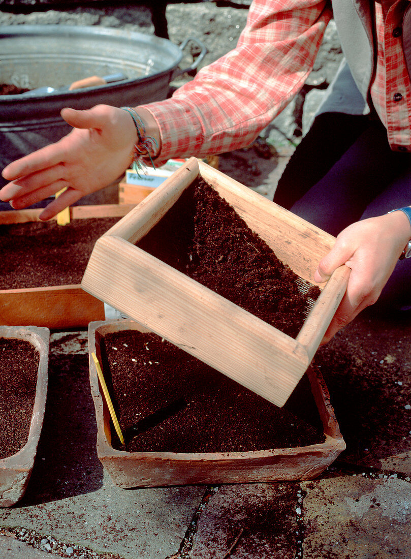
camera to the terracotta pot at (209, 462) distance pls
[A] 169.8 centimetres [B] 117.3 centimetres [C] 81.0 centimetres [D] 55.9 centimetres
[C]
